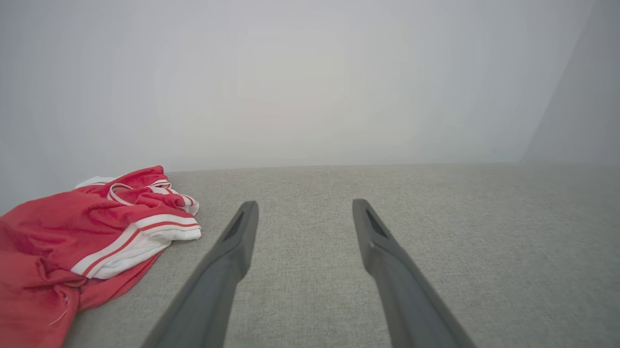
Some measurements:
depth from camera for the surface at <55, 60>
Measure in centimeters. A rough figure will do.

That's 45cm.

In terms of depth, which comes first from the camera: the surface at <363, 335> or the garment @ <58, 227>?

The surface at <363, 335> is closest.

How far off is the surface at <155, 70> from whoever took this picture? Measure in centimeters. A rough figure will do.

47cm or so.

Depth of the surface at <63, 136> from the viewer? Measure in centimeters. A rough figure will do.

Close to 52cm.

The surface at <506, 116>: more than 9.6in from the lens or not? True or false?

True.

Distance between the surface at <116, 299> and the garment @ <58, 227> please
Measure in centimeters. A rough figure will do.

My estimate is 9cm.

